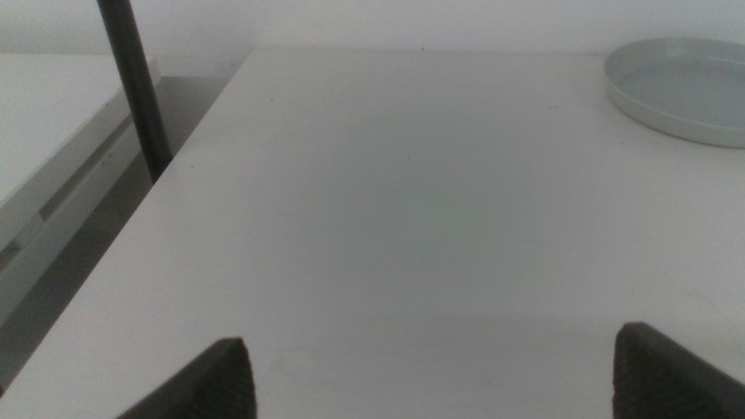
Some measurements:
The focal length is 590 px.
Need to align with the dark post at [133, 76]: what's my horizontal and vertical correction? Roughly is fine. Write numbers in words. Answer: nineteen centimetres left and one centimetre up
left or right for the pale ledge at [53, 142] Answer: left
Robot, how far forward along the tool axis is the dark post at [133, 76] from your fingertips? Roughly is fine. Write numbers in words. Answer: thirty centimetres
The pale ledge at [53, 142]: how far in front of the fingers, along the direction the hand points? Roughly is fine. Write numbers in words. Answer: thirty-four centimetres
